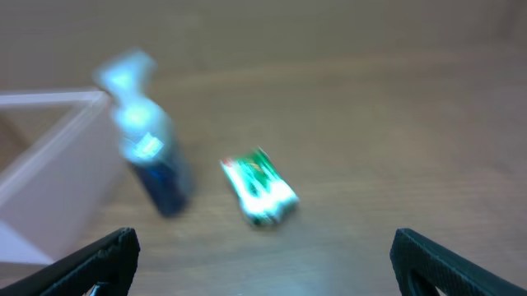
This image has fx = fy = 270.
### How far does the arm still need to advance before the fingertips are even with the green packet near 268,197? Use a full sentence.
Along where the gripper points, the separation between its tips and the green packet near 268,197 is 16.0 centimetres.

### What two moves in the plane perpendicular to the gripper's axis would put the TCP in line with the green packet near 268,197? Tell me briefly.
Move the gripper 0.6 centimetres right and 9.3 centimetres down.

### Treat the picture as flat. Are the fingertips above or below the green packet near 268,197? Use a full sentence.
In the picture, the fingertips are below the green packet near 268,197.

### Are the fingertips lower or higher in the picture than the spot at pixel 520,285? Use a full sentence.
In the picture, the fingertips appear higher than the spot at pixel 520,285.

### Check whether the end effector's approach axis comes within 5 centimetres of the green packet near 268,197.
no

